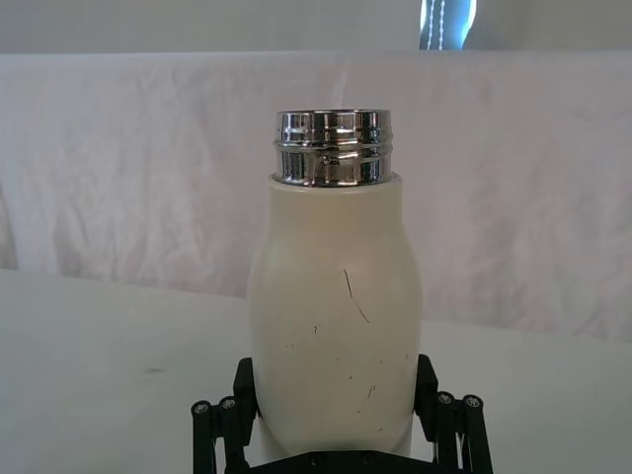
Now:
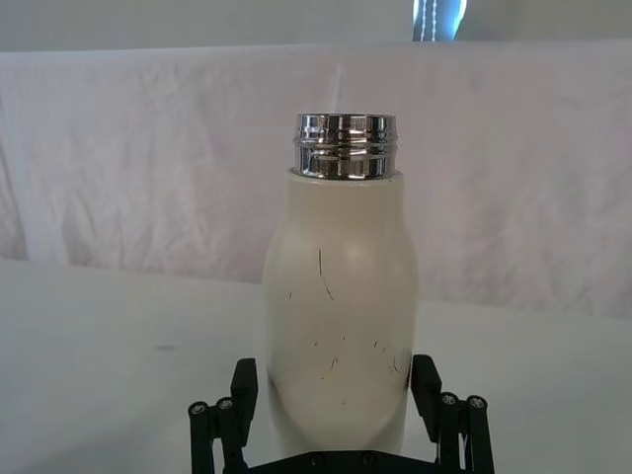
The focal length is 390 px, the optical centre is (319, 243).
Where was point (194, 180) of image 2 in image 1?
[190, 189]
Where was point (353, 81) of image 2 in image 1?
[357, 90]
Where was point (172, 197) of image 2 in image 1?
[167, 207]
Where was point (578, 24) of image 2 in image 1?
[590, 34]
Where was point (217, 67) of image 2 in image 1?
[217, 73]
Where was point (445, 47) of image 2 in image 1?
[453, 56]
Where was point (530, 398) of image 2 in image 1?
[546, 435]
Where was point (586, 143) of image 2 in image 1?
[601, 158]
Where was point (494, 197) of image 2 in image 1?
[503, 212]
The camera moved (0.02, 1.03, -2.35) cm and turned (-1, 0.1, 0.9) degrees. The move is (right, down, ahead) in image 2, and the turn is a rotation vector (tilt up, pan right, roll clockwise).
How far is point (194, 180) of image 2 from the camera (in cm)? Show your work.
Match in image 1: (190, 189)
Lens distortion: small
Without the rotation = (190, 189) rotated by (1, -0.1, -0.9) degrees = (188, 184)
Parallax in x = 188 - 194 = -6 px, too small to triangulate
Depth ≈ 56.9 cm
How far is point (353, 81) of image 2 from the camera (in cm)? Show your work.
Match in image 1: (357, 90)
Lens distortion: small
Without the rotation = (357, 90) rotated by (1, -0.1, -0.9) degrees = (354, 82)
Parallax in x = 354 - 353 = 1 px, too small to triangulate
Depth ≈ 48.5 cm
